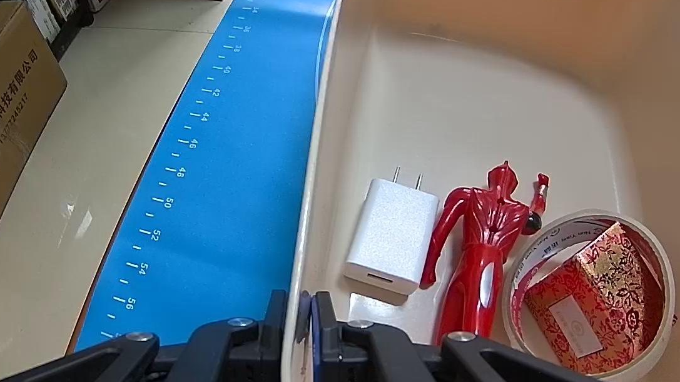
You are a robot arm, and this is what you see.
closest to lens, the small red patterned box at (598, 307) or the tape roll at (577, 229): the small red patterned box
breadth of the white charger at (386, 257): 0.03m
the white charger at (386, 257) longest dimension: 0.05m
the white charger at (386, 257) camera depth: 0.21m
